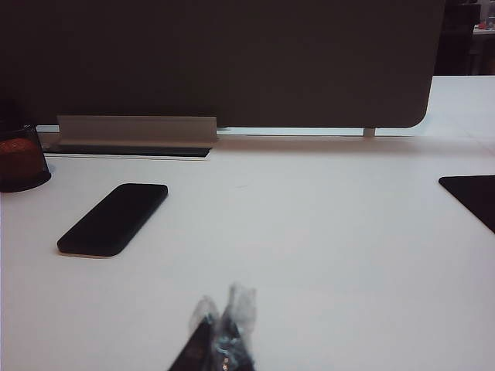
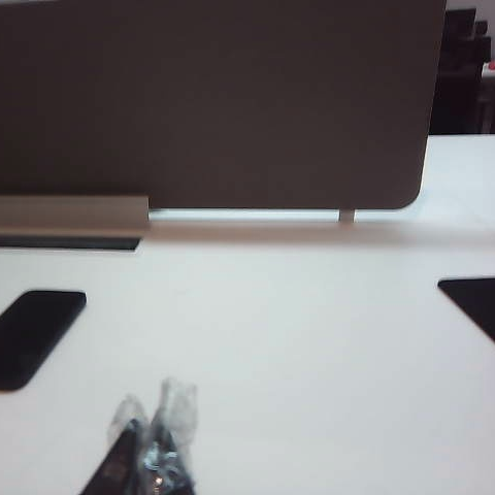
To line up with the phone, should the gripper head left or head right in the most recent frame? left
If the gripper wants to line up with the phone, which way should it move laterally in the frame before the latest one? left
